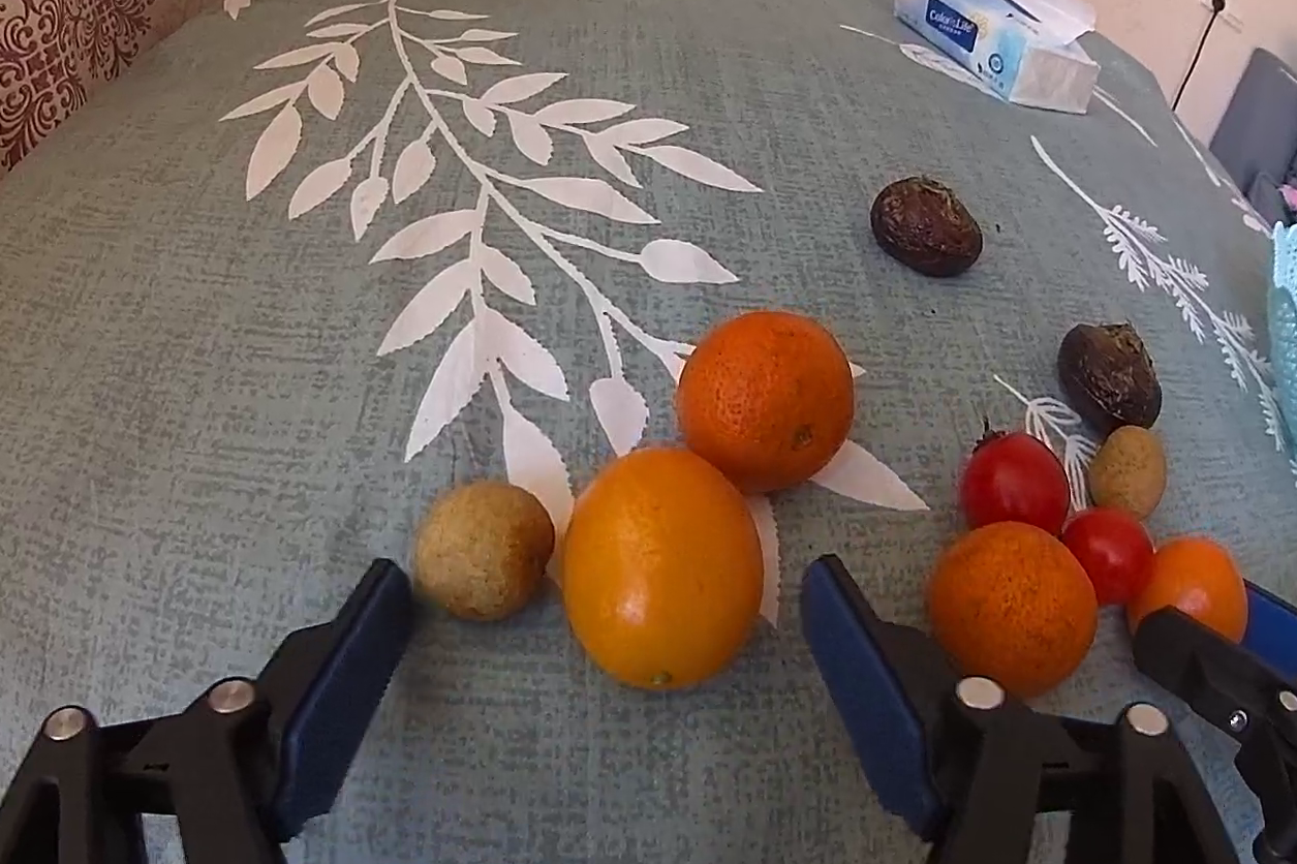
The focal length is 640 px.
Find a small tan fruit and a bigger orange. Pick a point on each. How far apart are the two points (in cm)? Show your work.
Small tan fruit: at (483, 553), depth ≈ 10.7 cm
Bigger orange: at (660, 557), depth ≈ 9.8 cm
Offset across the image ≈ 3.0 cm
Depth offset = 10.7 − 9.8 = 0.9 cm
Total distance = √(offset across the image² + depth offset²) = √(3.0² + 0.9²) = 3.1 cm
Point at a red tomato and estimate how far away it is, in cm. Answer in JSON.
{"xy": [1011, 479], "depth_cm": 12.3}
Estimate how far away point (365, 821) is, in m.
0.091
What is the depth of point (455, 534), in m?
0.108
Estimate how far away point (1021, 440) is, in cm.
12.8
